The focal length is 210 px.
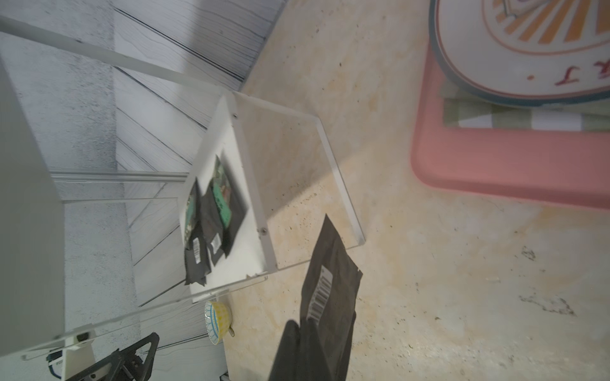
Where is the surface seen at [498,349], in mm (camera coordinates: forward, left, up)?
(196, -183, -125)

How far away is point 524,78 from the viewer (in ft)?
0.53

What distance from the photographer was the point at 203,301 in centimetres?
78.6

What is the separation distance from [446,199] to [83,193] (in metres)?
0.98

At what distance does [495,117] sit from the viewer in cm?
18.5

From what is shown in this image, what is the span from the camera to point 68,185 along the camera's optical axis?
2.234ft

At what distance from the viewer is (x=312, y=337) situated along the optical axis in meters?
0.08

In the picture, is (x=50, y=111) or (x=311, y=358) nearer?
(x=311, y=358)

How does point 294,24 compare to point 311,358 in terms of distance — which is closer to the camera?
point 311,358

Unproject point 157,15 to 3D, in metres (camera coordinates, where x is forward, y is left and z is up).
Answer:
(0.397, 0.267, 0.325)

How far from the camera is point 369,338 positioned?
30.0cm

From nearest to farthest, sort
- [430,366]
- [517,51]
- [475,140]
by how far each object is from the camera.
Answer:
[517,51] < [475,140] < [430,366]

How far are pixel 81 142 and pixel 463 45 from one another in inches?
33.99

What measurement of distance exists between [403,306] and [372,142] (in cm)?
19.6

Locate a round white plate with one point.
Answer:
(528, 66)

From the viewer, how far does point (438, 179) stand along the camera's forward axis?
22.5 centimetres

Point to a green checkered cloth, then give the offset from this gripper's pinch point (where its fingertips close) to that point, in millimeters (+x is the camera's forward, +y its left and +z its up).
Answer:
(494,115), offset (89, -167, 121)

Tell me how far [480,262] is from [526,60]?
0.522 feet

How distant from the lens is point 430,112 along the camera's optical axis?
0.23 meters
